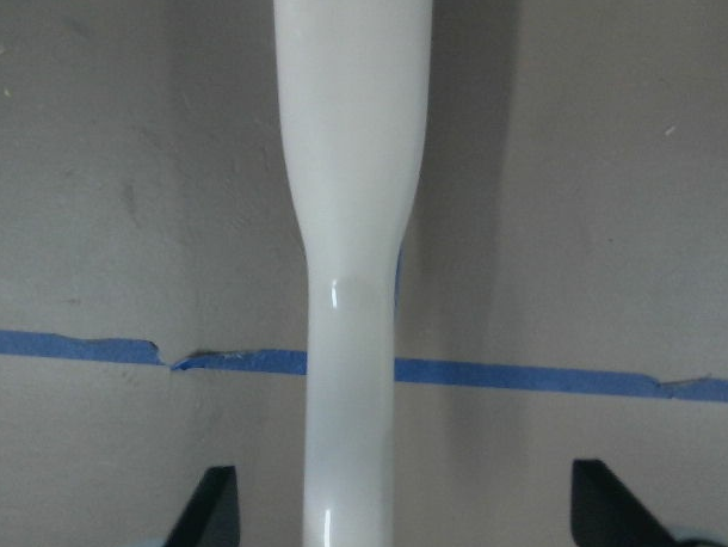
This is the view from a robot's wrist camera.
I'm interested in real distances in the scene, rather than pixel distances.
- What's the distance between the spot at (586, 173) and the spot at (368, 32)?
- Roughly 9.9cm.
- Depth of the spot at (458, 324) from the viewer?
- Roughly 20.5cm.
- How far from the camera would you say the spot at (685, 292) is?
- Roughly 20.3cm.
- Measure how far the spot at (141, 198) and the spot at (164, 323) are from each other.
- Roughly 4.7cm.
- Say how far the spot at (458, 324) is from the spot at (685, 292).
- Roughly 8.3cm.
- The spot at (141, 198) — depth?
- Roughly 19.5cm.
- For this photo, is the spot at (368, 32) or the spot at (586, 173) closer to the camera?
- The spot at (368, 32).
